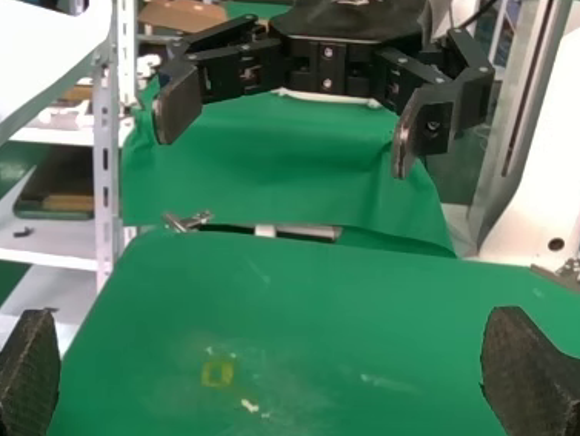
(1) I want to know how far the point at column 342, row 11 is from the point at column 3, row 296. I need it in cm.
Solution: 183.1 cm
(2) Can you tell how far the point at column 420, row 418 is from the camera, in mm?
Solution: 647 mm
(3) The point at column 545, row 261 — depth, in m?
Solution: 2.021 m
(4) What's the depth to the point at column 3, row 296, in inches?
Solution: 75.3 in
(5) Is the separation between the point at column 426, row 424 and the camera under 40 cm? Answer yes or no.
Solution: No
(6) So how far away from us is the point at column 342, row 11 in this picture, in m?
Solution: 0.341 m
